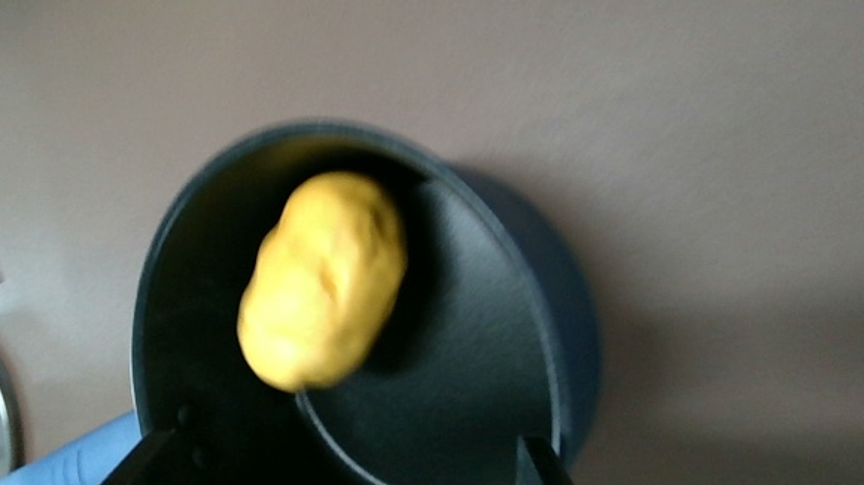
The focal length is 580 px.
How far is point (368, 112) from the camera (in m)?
0.28
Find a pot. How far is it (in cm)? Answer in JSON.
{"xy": [492, 326], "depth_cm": 24.3}
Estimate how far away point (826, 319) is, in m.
0.19
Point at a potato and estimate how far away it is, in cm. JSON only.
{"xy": [324, 281], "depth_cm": 22.3}
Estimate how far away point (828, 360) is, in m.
0.19
